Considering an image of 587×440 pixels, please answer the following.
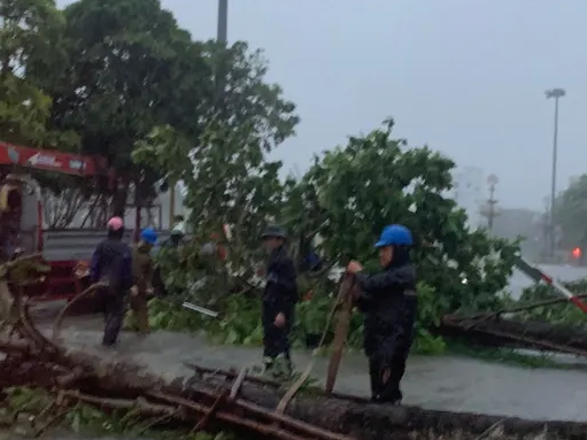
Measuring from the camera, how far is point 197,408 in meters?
8.49

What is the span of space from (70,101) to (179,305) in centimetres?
1770

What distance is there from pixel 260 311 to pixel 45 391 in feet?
27.7

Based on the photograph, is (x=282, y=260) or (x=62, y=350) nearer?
(x=62, y=350)

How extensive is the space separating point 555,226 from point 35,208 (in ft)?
108

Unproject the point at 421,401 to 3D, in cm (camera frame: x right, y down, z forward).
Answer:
(117, 167, 1222)

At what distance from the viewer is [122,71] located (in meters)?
35.3

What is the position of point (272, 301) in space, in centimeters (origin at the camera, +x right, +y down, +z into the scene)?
(-20, 81, 1329)

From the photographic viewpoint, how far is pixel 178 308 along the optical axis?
1879 cm

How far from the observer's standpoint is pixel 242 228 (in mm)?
18200

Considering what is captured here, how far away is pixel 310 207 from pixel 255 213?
82 cm

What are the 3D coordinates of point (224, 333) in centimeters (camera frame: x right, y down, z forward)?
(-89, 148, 1737)

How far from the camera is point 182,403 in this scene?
8.66 m

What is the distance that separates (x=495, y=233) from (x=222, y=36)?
858cm

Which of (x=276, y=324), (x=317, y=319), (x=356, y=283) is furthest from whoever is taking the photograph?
(x=317, y=319)

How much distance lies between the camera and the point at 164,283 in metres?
19.2

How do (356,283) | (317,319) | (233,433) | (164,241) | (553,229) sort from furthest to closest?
(553,229)
(164,241)
(317,319)
(356,283)
(233,433)

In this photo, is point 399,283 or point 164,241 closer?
point 399,283

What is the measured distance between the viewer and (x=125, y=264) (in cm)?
1668

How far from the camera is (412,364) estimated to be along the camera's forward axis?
15.5m

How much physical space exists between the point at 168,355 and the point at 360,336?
2346mm

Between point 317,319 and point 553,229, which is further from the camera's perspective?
point 553,229

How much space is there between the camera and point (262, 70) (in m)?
38.0
